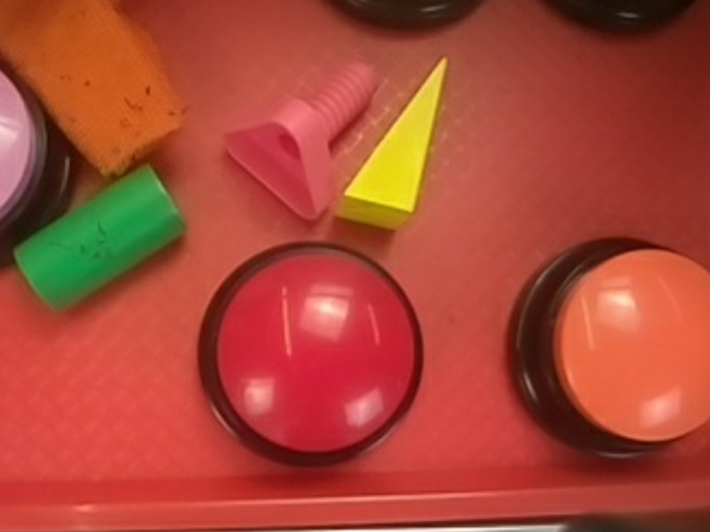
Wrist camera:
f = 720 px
What's the range from the camera to the green cylinder near <98, 237>? [cm] Return JSON.
Answer: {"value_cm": 26.2}
How much distance separates the camera from the orange button near <637, 348>? [cm] Return JSON.
Answer: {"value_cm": 27.1}
What's the straight distance from the red button near <311, 350> over to the pink triangular block near <300, 146>? [cm] Return JSON.
Answer: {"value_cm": 7.2}
Give the depth of pixel <470, 422> relative to the camera. [cm] Return JSON.
Answer: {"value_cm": 28.9}
Distance of the pink triangular block near <300, 146> from the lens? [cm] Return JSON.
Answer: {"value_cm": 25.7}
Pixel <259, 400> is how far from the camera? [cm] Return JSON.
Answer: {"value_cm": 25.3}
So how far away from us is pixel <381, 194> in this picture? [cm] Return JSON.
Answer: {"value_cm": 26.9}
Taking depth into account, what's the distance between the green cylinder near <98, 237> and the orange button near <637, 348>? [cm] Return JSON.
Answer: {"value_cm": 20.3}
